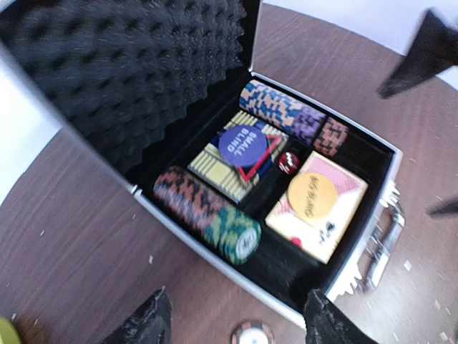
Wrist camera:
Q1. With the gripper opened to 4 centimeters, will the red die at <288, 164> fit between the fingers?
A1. Yes

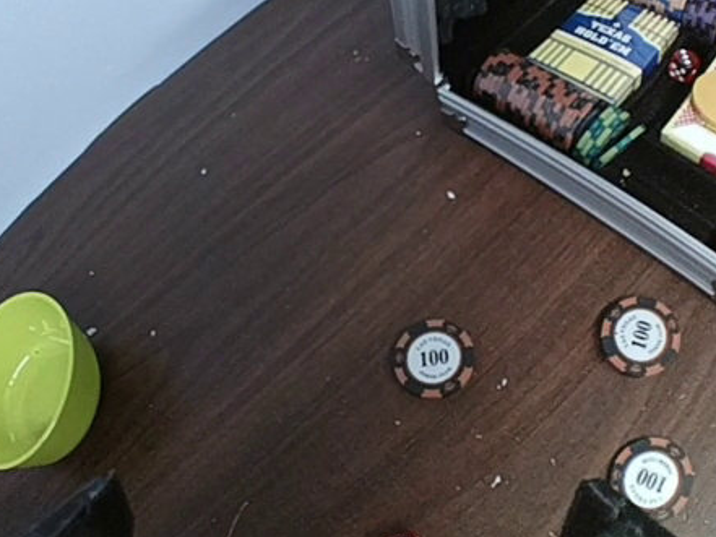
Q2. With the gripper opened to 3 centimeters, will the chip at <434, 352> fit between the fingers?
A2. No

